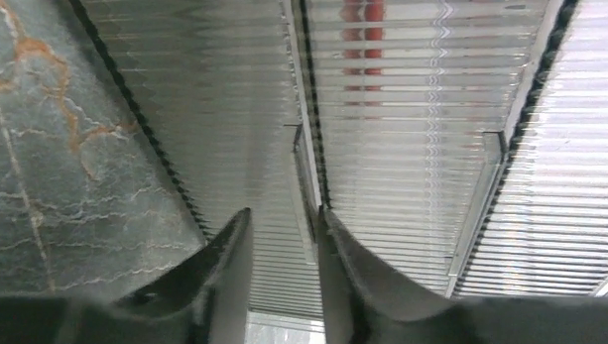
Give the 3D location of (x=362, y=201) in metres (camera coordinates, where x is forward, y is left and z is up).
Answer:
(0.162, -0.022, -0.011)

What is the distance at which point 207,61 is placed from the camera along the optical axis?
11.7 centimetres

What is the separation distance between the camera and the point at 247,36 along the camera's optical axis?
0.359ft

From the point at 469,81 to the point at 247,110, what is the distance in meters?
0.063

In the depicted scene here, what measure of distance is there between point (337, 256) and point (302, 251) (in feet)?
0.320

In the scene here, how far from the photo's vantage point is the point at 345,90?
12.1 centimetres

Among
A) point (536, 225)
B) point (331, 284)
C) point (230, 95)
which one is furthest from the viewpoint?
point (536, 225)

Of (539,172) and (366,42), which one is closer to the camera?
(366,42)

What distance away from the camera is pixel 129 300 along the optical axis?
0.235 ft

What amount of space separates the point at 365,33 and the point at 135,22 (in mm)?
59

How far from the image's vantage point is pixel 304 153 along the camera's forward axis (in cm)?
14.3

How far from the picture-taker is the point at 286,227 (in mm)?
181

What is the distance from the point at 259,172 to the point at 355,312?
0.309 feet

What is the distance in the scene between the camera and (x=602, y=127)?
0.120 m

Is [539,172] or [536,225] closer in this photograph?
[539,172]

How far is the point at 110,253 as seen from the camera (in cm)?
12.6

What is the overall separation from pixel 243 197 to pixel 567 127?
0.110 m

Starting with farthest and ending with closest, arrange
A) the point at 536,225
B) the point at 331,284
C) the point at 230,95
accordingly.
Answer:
the point at 536,225 → the point at 230,95 → the point at 331,284

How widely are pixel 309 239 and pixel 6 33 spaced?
131 mm

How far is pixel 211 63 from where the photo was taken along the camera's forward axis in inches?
4.62

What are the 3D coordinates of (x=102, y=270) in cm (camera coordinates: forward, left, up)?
(12.3, 5.9, -2.9)

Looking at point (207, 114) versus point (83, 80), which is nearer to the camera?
point (83, 80)

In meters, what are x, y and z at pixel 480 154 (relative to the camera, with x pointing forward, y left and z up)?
(0.134, -0.054, 0.006)
